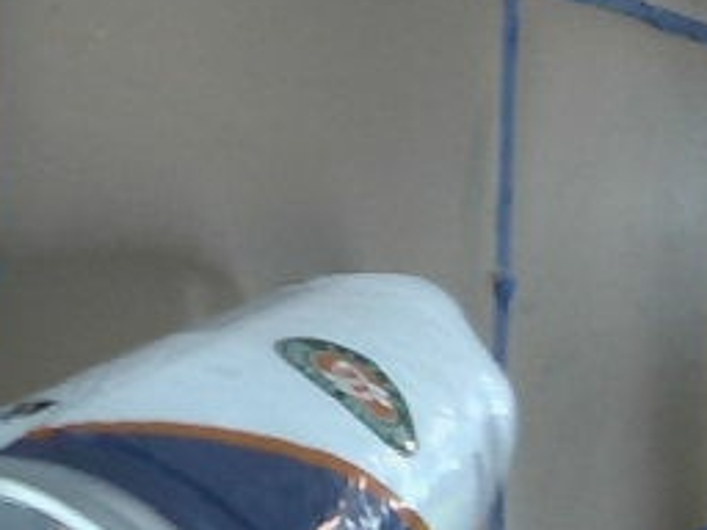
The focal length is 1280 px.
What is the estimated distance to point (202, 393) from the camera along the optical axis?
0.607ft

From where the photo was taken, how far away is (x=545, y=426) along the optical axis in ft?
1.562

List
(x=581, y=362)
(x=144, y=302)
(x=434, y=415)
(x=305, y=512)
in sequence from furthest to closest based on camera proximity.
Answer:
(x=581, y=362) > (x=144, y=302) > (x=434, y=415) > (x=305, y=512)

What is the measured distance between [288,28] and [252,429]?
0.182 m

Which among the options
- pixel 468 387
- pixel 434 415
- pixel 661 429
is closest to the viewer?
pixel 434 415

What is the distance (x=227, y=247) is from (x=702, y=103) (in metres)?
0.330

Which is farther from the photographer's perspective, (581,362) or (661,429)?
(661,429)

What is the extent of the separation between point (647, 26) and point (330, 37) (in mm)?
221

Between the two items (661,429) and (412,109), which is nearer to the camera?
(412,109)

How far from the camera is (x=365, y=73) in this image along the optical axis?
0.371 m

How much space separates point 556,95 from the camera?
1.549 ft

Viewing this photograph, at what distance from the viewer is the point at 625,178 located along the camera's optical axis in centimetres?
52.5

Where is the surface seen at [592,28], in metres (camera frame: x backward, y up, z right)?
(-0.494, 0.087, 0.087)

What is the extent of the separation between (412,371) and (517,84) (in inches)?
9.44

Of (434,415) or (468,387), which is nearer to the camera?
(434,415)

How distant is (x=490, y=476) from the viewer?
0.802ft

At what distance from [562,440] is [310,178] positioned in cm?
18.5

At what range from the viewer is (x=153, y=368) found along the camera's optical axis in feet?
0.631

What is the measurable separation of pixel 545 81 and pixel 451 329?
0.220 metres

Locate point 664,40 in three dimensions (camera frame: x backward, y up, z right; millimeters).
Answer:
(-552, 92, 125)

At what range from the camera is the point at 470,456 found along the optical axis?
0.752ft

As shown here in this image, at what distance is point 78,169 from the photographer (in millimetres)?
278

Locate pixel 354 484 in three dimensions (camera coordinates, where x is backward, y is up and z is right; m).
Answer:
(-0.184, -0.031, 0.000)
